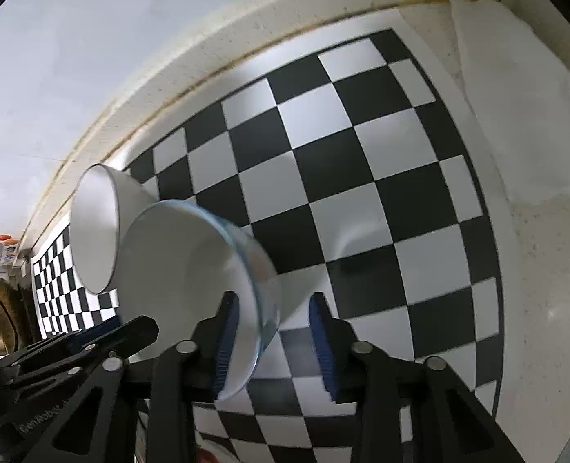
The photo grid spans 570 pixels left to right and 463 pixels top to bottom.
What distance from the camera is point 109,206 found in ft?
0.64

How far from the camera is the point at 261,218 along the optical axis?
171 millimetres

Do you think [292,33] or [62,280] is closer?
[292,33]

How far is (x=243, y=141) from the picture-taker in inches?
6.94

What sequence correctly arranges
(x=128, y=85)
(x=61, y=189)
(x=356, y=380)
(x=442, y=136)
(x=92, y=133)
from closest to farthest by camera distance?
(x=356, y=380), (x=442, y=136), (x=128, y=85), (x=92, y=133), (x=61, y=189)

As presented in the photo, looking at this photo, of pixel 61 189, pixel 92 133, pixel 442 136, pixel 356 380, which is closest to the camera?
pixel 356 380

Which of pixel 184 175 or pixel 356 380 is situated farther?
pixel 184 175

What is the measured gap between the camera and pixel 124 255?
14.6 cm

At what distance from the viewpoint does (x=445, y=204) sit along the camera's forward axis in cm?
12.7

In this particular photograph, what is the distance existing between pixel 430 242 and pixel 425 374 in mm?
89

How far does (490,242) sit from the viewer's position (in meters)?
0.12

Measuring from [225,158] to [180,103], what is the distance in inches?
3.44

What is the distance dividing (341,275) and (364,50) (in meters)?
0.16

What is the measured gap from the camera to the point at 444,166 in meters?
0.13

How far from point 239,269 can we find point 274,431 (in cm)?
14.6

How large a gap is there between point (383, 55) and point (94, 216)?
0.916ft

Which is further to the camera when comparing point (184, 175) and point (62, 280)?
point (62, 280)

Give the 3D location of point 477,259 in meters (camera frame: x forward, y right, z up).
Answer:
(0.119, 0.116, -0.016)

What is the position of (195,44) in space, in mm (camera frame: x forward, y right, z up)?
(152, -70, 150)

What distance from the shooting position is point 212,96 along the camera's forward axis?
7.42 inches

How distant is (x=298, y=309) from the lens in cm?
16.1

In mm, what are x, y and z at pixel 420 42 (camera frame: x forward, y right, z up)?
(125, 101, 139)

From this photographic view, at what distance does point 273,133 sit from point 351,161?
0.191 feet
